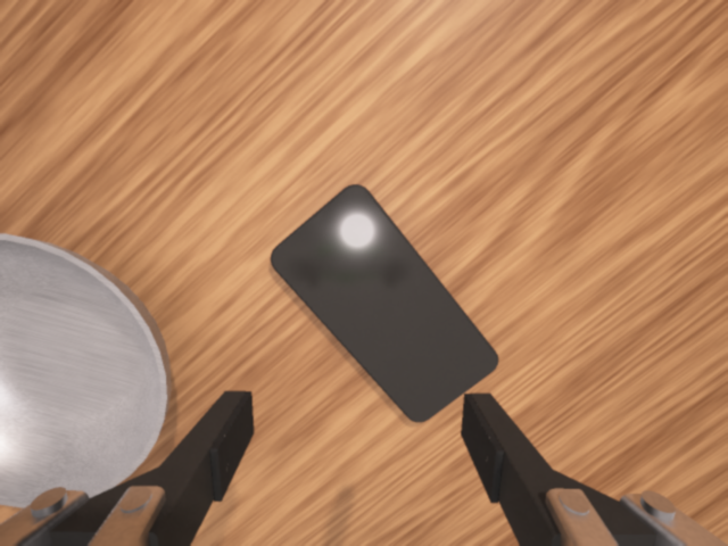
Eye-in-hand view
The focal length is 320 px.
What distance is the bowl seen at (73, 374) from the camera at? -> That's 0.198 m.
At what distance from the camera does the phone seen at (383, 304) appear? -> The depth is 0.193 m.
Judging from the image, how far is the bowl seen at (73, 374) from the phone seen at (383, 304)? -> About 0.196 m apart.
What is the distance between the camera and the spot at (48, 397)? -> Depth: 0.199 m.
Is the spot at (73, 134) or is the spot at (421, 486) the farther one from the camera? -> The spot at (421, 486) is deeper.
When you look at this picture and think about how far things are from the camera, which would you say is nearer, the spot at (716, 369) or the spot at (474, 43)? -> That's the spot at (474, 43).
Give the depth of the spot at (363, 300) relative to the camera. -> That's 0.192 m.
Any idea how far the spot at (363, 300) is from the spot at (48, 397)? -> I'd say 0.205 m.
